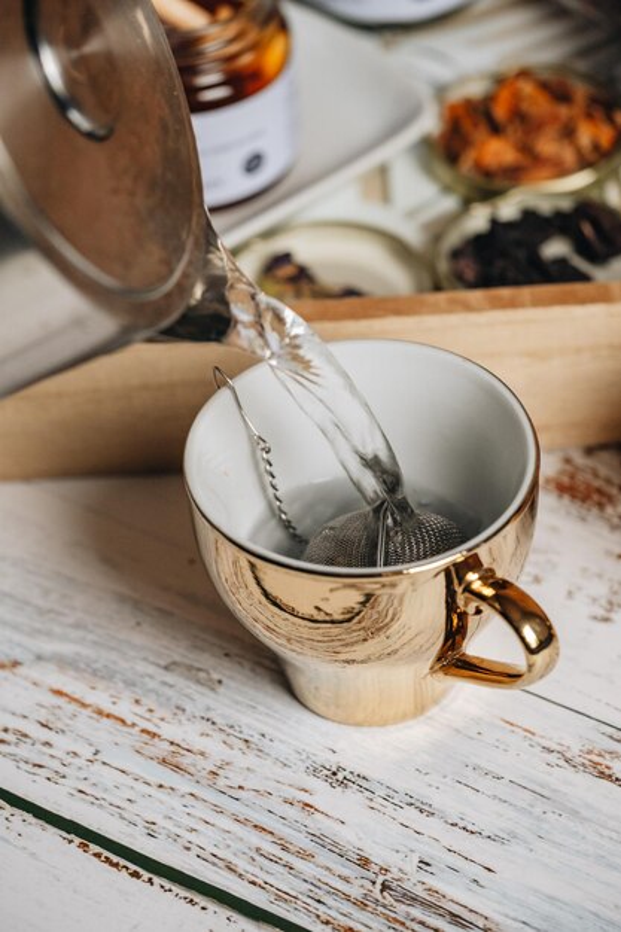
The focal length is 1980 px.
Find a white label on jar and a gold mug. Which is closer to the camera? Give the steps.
White label on jar: at (247, 142), depth ≈ 70.9 cm
Gold mug: at (396, 605), depth ≈ 50.2 cm
Compare the depths: 50.2 < 70.9
Closer: gold mug
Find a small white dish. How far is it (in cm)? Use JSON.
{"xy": [344, 256], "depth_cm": 71.4}
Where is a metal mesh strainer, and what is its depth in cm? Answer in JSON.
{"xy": [359, 527], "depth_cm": 55.9}
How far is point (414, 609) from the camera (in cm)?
50.5
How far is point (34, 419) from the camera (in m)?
0.627
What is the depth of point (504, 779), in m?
0.548
